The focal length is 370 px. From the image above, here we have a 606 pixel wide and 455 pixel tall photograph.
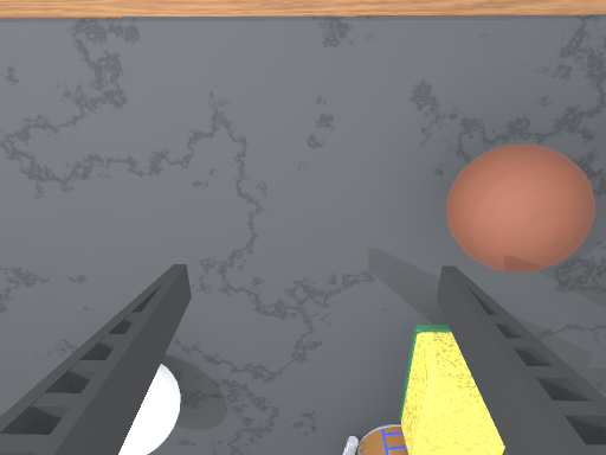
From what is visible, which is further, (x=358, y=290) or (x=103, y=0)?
(x=103, y=0)

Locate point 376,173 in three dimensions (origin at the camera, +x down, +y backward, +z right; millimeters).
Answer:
(-28, -188, 38)

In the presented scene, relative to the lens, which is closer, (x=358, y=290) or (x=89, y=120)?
(x=89, y=120)

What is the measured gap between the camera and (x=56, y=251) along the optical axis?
210 millimetres

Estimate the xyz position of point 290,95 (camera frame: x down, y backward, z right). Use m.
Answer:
(-0.062, -0.172, -0.006)

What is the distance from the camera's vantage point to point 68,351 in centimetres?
24.3

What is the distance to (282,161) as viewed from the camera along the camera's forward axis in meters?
0.186

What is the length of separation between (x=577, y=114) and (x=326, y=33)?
12.4 cm

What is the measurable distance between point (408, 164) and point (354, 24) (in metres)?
0.069

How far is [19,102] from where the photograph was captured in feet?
0.574

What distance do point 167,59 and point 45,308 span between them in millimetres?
172

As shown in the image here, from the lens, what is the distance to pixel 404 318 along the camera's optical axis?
227 mm

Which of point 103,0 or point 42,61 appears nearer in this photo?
point 42,61

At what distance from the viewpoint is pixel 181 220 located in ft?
0.659

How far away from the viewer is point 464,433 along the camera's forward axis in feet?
0.711

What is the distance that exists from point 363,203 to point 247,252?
71mm

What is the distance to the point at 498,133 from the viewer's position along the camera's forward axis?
0.178 meters

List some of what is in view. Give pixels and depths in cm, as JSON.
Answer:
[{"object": "ball", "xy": [520, 207], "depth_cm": 13.9}, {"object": "sponge", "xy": [443, 399], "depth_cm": 20.5}]
